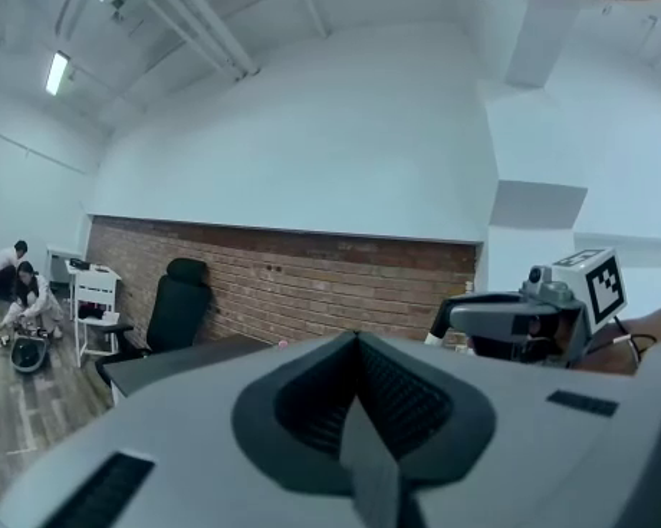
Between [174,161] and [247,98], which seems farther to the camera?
[174,161]

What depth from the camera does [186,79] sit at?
172.7 cm

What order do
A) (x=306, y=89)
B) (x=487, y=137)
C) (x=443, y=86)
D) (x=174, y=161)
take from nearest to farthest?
(x=487, y=137) < (x=443, y=86) < (x=306, y=89) < (x=174, y=161)

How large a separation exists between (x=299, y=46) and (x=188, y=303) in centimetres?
215.5

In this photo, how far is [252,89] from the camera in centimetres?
135.4

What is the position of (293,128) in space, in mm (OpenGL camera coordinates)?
(-241, 821, -1159)

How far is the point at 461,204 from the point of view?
32.15 inches

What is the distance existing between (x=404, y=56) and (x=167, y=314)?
93.01 inches

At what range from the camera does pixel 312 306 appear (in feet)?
3.942

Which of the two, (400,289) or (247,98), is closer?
(400,289)

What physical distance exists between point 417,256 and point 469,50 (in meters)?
1.356

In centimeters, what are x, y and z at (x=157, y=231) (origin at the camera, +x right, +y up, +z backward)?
(-169.7, 25.1, -183.4)

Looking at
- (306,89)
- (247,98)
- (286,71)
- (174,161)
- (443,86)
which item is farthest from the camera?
(174,161)

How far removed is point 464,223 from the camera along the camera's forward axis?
0.813 meters

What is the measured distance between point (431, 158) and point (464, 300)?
91.0 centimetres

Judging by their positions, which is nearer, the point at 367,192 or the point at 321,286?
the point at 367,192

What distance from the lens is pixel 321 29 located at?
1071 millimetres

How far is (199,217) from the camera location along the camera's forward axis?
4.584 ft

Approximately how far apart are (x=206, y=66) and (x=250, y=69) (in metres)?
0.813

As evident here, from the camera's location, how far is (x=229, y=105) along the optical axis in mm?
1428

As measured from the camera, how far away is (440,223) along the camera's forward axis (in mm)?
851

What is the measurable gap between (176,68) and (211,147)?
4.790ft

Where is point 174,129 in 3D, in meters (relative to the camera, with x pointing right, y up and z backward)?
(-1.646, 1.292, -1.718)
